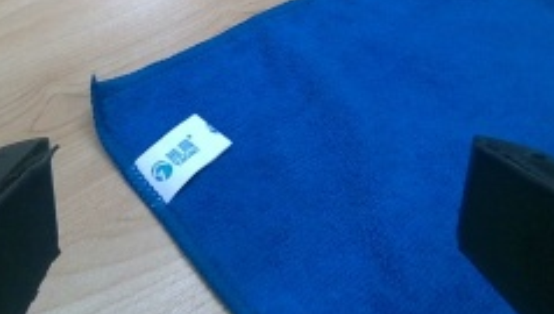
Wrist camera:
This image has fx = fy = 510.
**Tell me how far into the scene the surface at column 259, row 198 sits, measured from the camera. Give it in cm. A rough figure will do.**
That's 19 centimeters.

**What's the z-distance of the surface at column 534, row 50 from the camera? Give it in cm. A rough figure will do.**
It's about 27 centimeters away.

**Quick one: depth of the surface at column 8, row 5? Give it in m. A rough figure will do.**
Maybe 0.21 meters.

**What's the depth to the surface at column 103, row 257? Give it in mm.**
Depth: 165 millimeters.

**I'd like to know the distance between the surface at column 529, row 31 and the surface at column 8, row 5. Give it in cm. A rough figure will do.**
Estimated: 26 centimeters.

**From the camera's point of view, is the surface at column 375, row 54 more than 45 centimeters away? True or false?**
False

